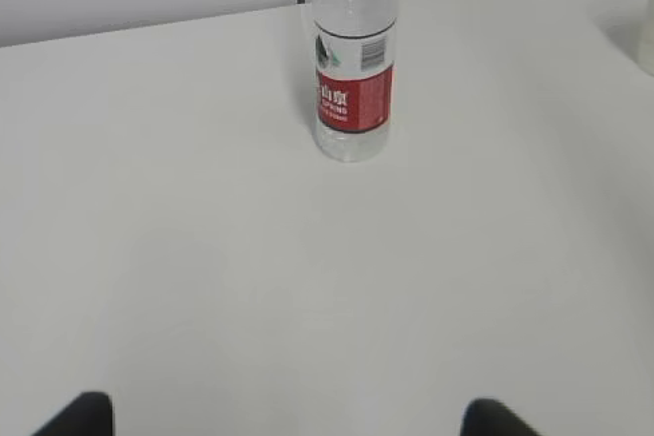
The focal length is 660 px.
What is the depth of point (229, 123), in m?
0.602
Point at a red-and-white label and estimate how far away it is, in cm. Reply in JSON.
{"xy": [355, 66], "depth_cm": 48.2}
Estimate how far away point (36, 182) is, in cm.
57.1
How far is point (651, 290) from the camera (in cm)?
44.2
